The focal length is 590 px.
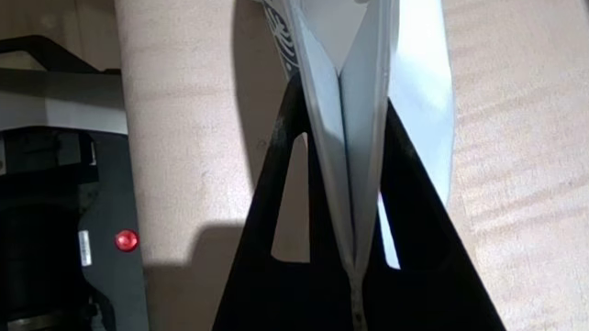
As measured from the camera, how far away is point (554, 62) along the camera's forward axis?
25.4cm

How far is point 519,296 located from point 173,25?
0.18 metres

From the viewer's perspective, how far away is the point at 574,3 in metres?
0.26

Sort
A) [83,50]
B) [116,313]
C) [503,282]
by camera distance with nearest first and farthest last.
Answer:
[503,282] < [116,313] < [83,50]

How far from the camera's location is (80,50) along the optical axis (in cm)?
101.6

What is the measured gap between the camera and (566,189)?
0.807 feet

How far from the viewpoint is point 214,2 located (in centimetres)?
24.9

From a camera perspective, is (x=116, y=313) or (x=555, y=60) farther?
(x=116, y=313)

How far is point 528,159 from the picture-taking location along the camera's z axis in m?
0.25

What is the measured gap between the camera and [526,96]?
0.825 ft

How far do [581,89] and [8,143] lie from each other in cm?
71.0

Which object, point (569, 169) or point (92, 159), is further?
point (92, 159)

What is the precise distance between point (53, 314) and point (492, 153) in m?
0.67

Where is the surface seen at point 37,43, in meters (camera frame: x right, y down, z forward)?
(-0.354, -0.168, 0.794)

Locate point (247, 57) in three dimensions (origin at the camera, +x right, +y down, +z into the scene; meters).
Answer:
(-0.020, -0.046, 0.246)

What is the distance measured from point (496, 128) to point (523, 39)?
0.04 m

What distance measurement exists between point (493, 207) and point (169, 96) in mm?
140

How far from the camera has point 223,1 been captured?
249 millimetres

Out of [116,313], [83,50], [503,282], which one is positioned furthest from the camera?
[83,50]

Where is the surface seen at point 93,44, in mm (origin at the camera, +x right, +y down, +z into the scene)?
(-354, -214, 1020)

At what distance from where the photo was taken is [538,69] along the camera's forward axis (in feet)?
0.83

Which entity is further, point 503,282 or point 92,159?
point 92,159
